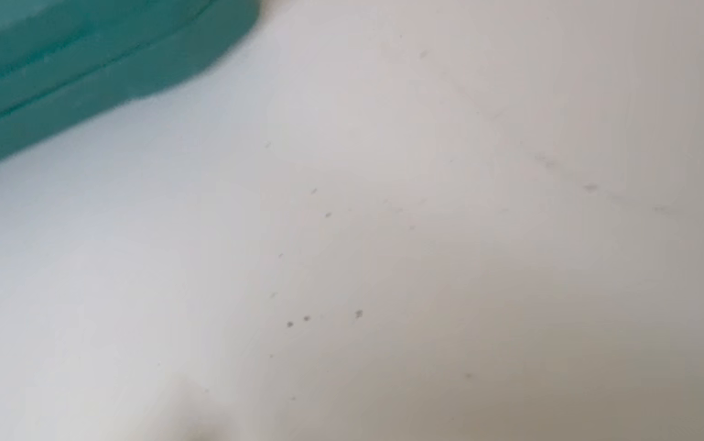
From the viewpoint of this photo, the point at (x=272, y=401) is 15.5cm away.
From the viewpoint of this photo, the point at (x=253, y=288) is 16.7cm away.
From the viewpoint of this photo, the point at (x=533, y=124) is 18.6cm away.
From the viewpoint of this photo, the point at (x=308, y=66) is 19.6cm away.
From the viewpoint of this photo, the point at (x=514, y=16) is 20.1cm away.
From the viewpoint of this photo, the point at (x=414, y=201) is 17.7cm away.
